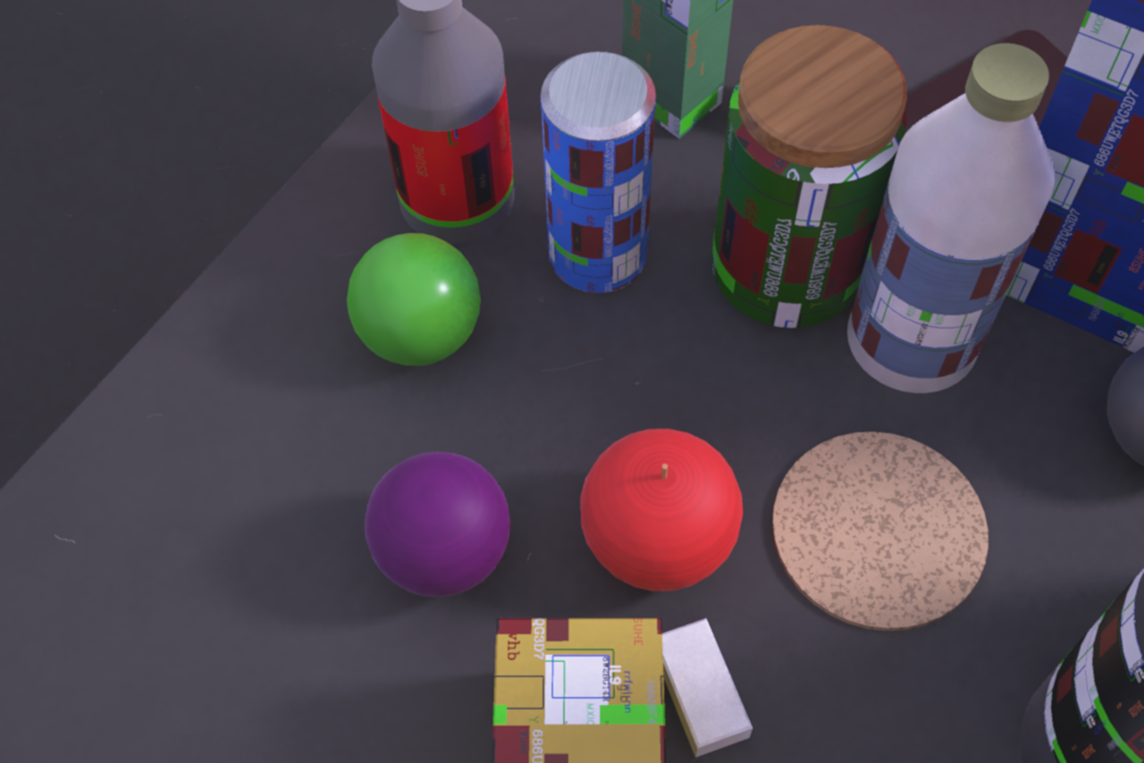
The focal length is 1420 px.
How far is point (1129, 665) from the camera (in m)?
0.50
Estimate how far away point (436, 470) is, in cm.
63.3
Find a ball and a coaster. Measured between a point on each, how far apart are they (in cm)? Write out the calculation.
Ball: pixel (437, 524), depth ≈ 62.1 cm
Coaster: pixel (879, 531), depth ≈ 68.0 cm
Gap in the image plane ≈ 20.7 cm
Depth gap = 68.0 − 62.1 = 5.9 cm
Straight-line distance = √(gap in the image plane² + depth gap²) = √(20.7² + 5.9²) = 21.5 cm
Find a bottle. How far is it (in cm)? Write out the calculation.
Position in the image: (954, 226)
Opposite edges: (887, 185), (1026, 247)
Size in the image = √((1026 − 887)² + (247 − 185)²) = 152 px
Real size ≈ 6.6 cm
Depth = focal length × real size ÷ size in the image = 1420 × 6.6 ÷ 152 = 61.7 cm
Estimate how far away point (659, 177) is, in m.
0.79
